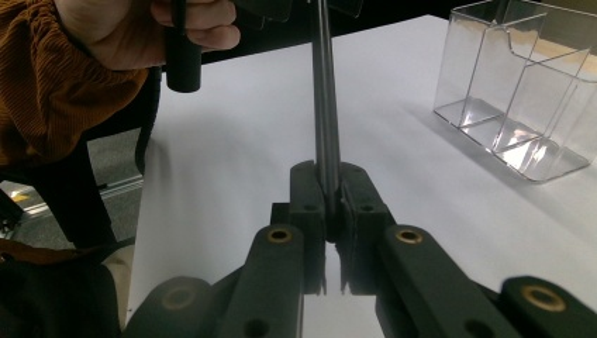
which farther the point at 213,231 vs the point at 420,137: point at 420,137
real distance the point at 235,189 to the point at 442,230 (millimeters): 169
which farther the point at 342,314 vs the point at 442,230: point at 442,230
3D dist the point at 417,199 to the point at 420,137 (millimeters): 82
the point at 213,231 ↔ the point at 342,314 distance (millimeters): 115
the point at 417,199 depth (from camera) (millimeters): 238
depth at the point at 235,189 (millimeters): 272
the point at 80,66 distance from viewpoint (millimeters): 234
